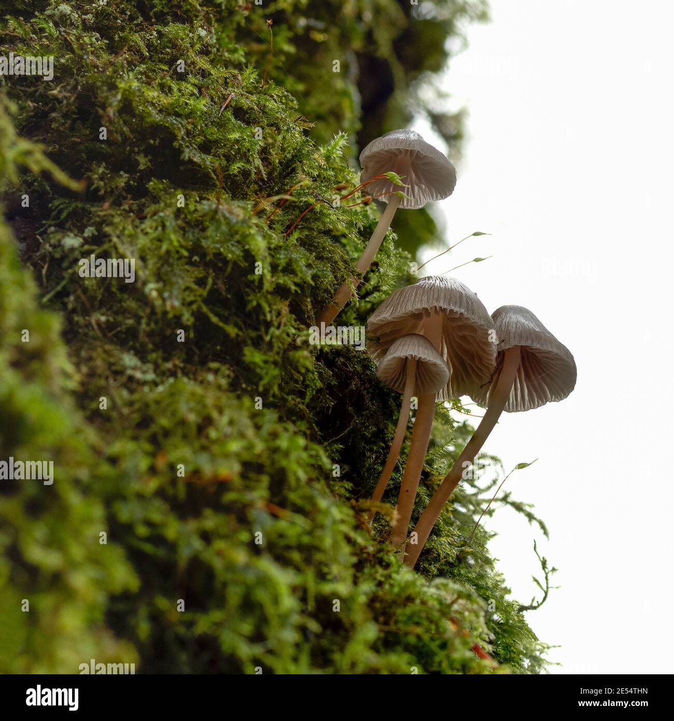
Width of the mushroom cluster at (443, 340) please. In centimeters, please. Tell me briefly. About 3.3 centimetres.
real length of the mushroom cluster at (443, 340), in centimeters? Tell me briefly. Around 6.7 centimetres, longest side.
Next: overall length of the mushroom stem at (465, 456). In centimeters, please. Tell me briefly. Around 3.6 centimetres long.
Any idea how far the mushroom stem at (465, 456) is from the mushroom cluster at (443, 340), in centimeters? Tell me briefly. About 2.1 centimetres apart.
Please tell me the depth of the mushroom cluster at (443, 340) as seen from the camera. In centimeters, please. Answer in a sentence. It's about 12.9 centimetres away.
